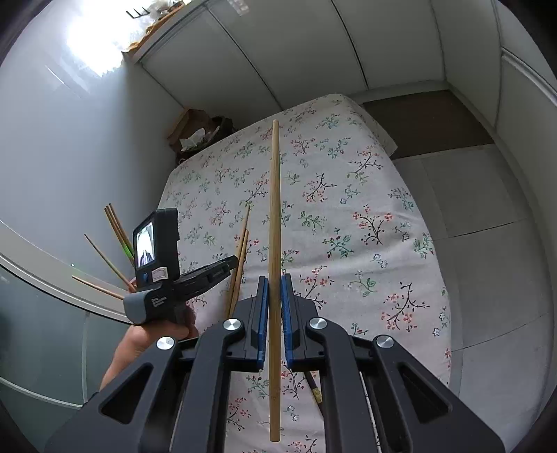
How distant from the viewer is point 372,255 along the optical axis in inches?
9.47

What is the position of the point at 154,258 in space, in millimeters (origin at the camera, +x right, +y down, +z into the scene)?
(-120, 27, 190)

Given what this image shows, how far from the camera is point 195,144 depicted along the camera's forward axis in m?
0.672

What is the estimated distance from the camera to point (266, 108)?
2.779 feet

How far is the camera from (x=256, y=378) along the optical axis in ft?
0.768

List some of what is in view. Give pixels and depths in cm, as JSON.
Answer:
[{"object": "floral cloth", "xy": [366, 216], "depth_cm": 26.5}]

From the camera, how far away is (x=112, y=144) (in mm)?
530

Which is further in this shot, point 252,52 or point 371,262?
point 252,52

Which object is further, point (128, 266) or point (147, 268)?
point (128, 266)

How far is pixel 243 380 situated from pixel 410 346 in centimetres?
21.5

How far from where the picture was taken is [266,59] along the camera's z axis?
63.5cm

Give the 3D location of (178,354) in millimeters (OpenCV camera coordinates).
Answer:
(-34, 43, 61)

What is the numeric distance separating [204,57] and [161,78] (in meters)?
0.232

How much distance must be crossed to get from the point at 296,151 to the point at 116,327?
22.78 inches

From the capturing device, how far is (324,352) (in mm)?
63

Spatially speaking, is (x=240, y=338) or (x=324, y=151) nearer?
(x=240, y=338)

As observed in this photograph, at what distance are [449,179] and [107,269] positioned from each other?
1.067 meters

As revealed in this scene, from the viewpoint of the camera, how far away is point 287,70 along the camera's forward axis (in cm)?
67.2
